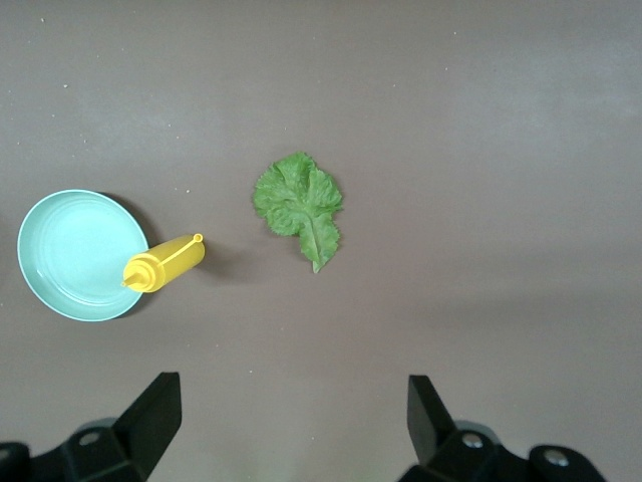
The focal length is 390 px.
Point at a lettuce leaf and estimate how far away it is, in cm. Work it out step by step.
Pixel: (297, 196)
Edges: (267, 170), (338, 239)
Apparent size = sqrt((338 - 267)^2 + (239 - 170)^2) = 99 px
True size: about 14.1 cm
Depth = focal length * true size / apparent size = 390 * 14.1 / 99 = 55.5 cm
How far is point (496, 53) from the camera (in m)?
0.516
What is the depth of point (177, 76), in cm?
53.8
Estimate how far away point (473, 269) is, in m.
0.569
